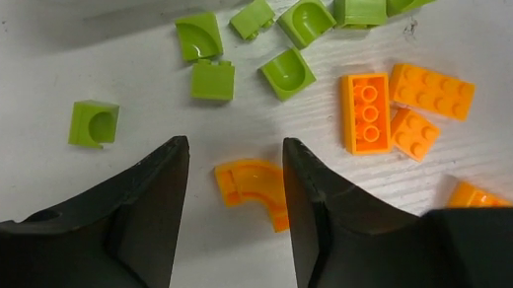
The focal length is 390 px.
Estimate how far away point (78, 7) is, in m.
0.147
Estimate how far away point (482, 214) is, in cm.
3.4
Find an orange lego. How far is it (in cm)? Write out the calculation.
Pixel: (421, 88)
Edge pixels: (391, 79), (470, 102)
Apparent size = sqrt((470 - 391)**2 + (102 - 79)**2) = 82 px
Real size ~ 3.4 cm
Depth = focal length * real size / apparent size = 390 * 3.4 / 82 = 16.2 cm
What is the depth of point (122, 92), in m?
0.157
